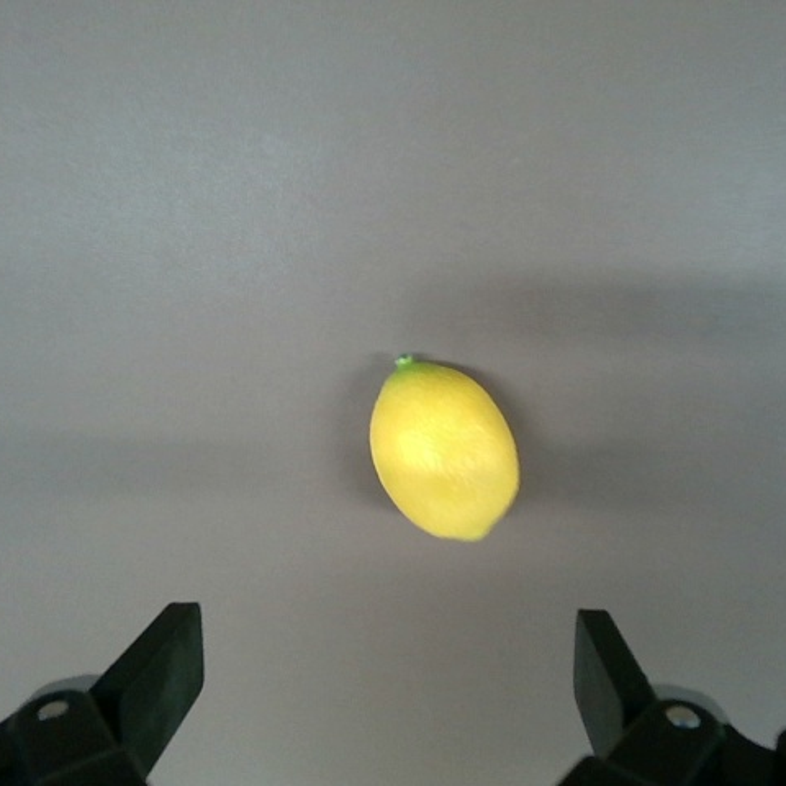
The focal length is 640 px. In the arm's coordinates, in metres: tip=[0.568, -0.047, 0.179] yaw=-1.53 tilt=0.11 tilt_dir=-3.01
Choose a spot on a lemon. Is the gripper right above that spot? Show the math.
Lemon: pixel (444, 451)
Where the gripper would land: (403, 479)
Error right in the picture: about 0.020 m
Error up in the picture: about 0.013 m
Picture right, in the arm's axes = (cos(yaw), sin(yaw)) = (cos(-1.53), sin(-1.53)) = (0.041, -0.999)
Picture up, in the arm's axes = (-sin(yaw), cos(yaw)) = (0.999, 0.041)
Move = error right * picture right + error up * picture up = 0.020 * (0.041, -0.999) + 0.013 * (0.999, 0.041) = (0.014, -0.019) m
Goal = tip + move = (0.568, -0.047) + (0.014, -0.019) = (0.582, -0.066) m
Length of the move = sqrt(0.014^2 + (-0.019)^2) = 0.024 m
Lined up (within 0.02 m)? 0.024 >= 0.02, so no
